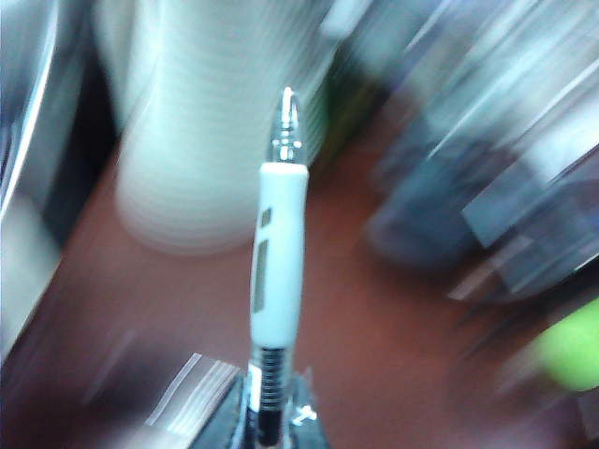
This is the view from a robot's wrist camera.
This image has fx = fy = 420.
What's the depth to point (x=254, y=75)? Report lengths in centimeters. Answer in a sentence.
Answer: Relative to the camera, point (x=254, y=75) sits at a depth of 33.4 centimeters.
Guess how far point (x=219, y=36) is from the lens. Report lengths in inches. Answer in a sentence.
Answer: The estimated depth of point (x=219, y=36) from the camera is 11.9 inches.
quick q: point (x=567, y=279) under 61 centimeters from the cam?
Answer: Yep
